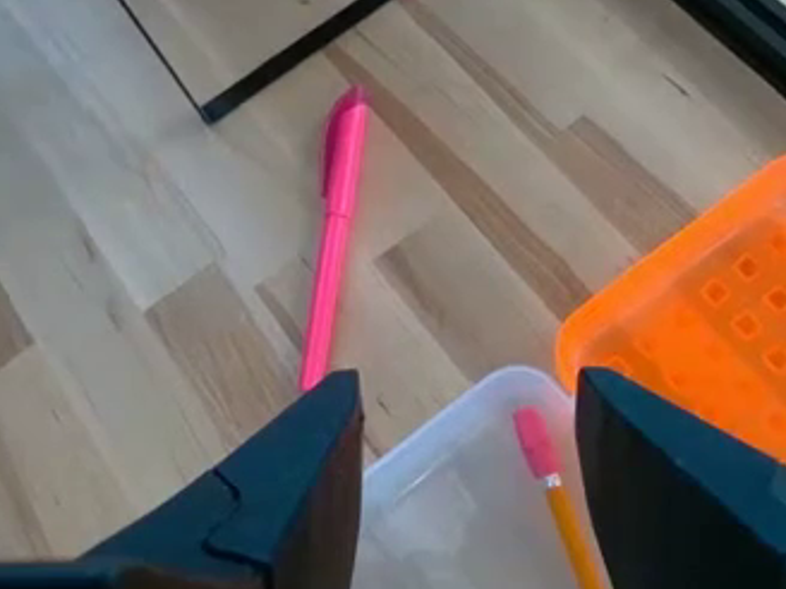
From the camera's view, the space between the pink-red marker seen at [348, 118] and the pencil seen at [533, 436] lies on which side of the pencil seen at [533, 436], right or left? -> left
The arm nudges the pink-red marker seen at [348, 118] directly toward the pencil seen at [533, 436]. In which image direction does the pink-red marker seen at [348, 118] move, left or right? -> right
